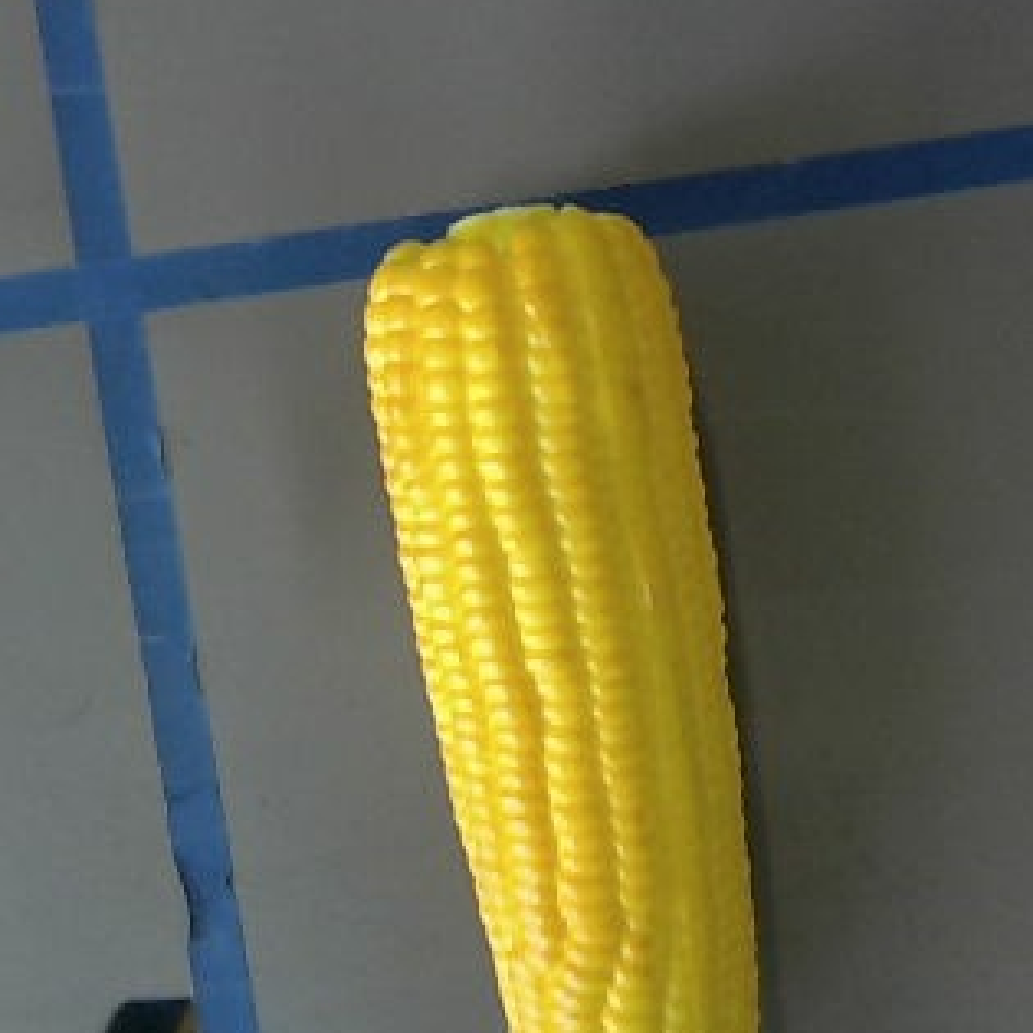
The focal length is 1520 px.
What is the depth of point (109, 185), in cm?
26.5
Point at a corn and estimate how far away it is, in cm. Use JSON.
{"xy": [519, 332], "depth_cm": 22.7}
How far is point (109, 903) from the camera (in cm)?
27.5
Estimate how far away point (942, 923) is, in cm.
28.1
